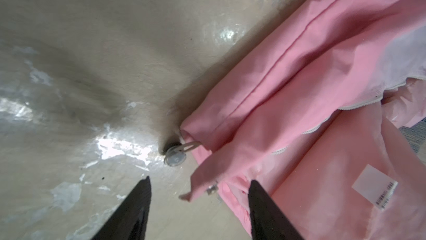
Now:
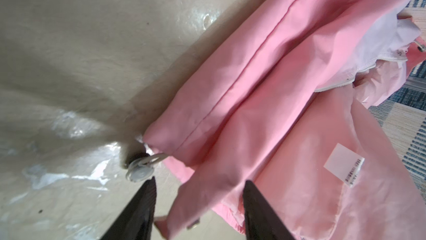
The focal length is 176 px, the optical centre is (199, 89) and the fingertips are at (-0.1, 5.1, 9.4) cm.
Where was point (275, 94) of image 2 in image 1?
[291, 97]
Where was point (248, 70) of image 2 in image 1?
[268, 77]
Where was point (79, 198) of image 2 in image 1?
[128, 173]
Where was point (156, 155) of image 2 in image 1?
[189, 144]
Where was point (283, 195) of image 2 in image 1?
[306, 211]
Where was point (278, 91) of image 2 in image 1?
[295, 94]
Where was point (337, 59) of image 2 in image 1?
[359, 73]
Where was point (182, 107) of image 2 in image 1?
[213, 104]
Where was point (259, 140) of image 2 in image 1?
[273, 131]
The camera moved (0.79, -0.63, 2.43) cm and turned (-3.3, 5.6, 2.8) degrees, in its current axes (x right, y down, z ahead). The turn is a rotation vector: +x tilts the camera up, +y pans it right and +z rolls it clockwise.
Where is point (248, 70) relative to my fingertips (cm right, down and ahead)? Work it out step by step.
Match in image 1: (268, 77)
Lens distortion: small
Without the rotation = (268, 77) rotated by (3.3, -5.6, -2.8) degrees = (248, 64)
Parallax in y = 64 − 70 = -6 px, too small to triangulate
Estimated depth ≈ 12.0 cm
Right of the camera = (x − centre x) × depth / focal length = (248 − 199) × 12.0 / 176 = 3.3 cm
Down from the camera = (y − centre y) × depth / focal length = (70 − 89) × 12.0 / 176 = -1.3 cm
From the fingertips = (right, down, depth) − fingertips = (3.3, -1.3, 12.0) − (-0.1, 5.1, 9.4) = (3.4, -6.4, 2.6) cm
Is that point where the fingertips would close? no
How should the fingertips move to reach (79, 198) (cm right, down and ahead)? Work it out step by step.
Match in image 1: (128, 173)
Lens distortion: small
Without the rotation = (128, 173) rotated by (3.3, -5.6, -2.8) degrees = (113, 168)
Parallax in x = 113 − 79 = 34 px
Pixels from centre = 113 − 199 = -86 px
Depth = (focal length × move right − pixels from centre × move ahead) / parallax = (176 × 0.79 − (-86) × 2.43) / 34 = (139.04 − (-208.98)) / 34 = 348.02 / 34 = 10.2 cm
Right of the camera ≈ -6.9 cm
Down from the camera ≈ 5.9 cm
From the fingertips = (right, down, depth) − fingertips = (-6.9, 5.9, 10.2) − (-0.1, 5.1, 9.4) = (-6.8, 0.8, 0.8) cm
Is that point where the fingertips would close? no
